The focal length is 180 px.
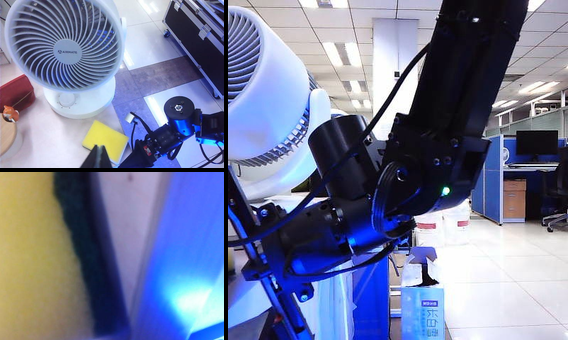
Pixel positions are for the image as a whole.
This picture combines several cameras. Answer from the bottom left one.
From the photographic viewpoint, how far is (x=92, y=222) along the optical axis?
0.099 metres

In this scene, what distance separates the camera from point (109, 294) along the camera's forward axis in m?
0.110

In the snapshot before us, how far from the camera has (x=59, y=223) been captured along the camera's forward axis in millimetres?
94

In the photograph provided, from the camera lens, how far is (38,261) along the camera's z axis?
9.4 centimetres

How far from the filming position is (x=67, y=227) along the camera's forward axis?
96 millimetres

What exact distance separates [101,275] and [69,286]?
1.9 cm

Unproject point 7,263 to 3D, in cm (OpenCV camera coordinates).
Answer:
(-5.3, 0.4, 9.0)

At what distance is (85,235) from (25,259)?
3.3 centimetres

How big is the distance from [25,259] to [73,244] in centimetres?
2.6

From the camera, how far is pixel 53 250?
0.096 meters

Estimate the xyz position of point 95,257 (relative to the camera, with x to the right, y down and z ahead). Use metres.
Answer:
(-0.010, 0.001, 0.103)

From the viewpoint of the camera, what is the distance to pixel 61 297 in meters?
0.102

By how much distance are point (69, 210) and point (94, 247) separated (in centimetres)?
2.4

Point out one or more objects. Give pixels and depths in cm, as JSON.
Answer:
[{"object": "sponge", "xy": [30, 261], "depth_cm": 9.3}]

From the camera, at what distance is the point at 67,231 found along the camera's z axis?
0.316 ft
